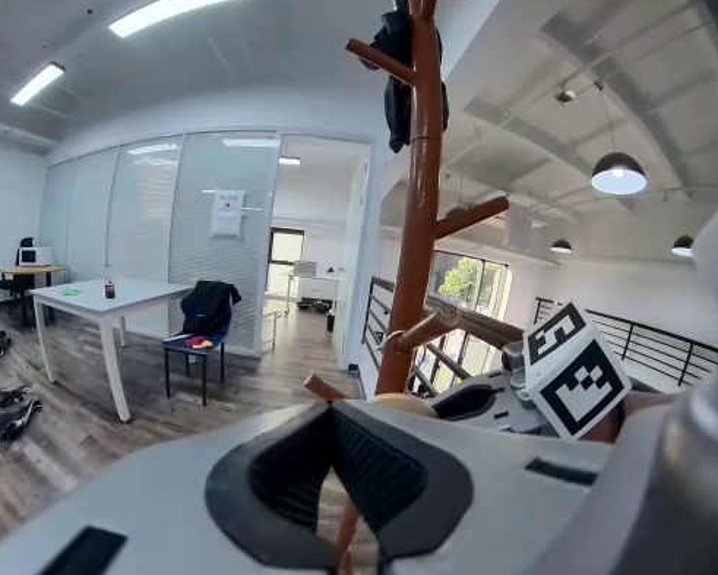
Query: How far does the spot at pixel (262,226) lie from the point of view of this shot? Round it. Tell me briefly.
Result: Depth: 2.0 meters.
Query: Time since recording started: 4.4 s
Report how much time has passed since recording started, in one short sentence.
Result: 4.4 seconds have passed since recording started.
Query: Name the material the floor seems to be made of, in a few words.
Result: Wood or wood-look planks
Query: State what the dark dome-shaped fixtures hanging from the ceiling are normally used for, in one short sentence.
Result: They are used to light the room.
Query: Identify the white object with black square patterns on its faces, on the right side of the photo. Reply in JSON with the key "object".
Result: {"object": "cube with fiducial markers"}
